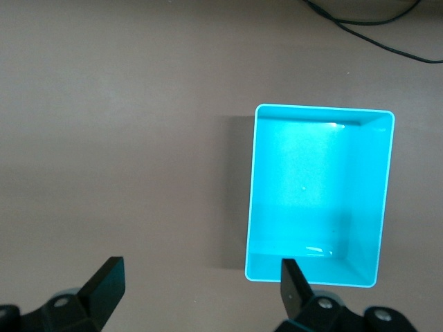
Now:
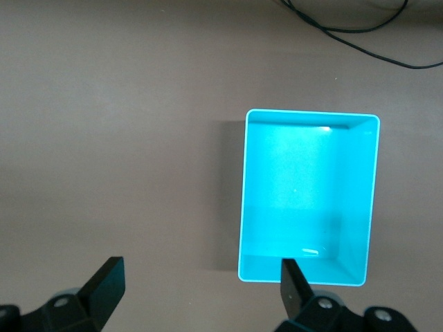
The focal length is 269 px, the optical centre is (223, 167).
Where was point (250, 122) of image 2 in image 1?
[260, 117]
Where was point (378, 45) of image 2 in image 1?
[393, 39]
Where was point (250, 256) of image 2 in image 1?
[258, 254]
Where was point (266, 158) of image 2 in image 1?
[274, 155]
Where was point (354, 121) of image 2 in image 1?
[367, 117]
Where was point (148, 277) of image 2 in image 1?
[153, 274]
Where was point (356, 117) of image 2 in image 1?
[369, 113]
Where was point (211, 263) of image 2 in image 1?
[217, 262]
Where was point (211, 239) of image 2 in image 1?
[217, 237]
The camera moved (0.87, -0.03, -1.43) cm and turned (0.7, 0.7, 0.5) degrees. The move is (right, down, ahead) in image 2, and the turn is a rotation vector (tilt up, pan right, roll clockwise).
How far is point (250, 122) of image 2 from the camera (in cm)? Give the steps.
Same point in image 1: (260, 117)
Lens distortion: small
Corrected for the turn = (260, 117) rotated by (-0.7, -0.7, -0.5) degrees = (256, 120)
Disparity in x = 256 - 250 = 6 px, too small to triangulate
Depth ~ 57.6 cm
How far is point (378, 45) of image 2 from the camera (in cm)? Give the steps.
Same point in image 1: (393, 39)
Lens distortion: small
Corrected for the turn = (393, 39) rotated by (-0.7, -0.7, -0.5) degrees = (386, 43)
Disparity in x = 386 - 378 = 8 px, too small to triangulate
Depth ~ 56.2 cm
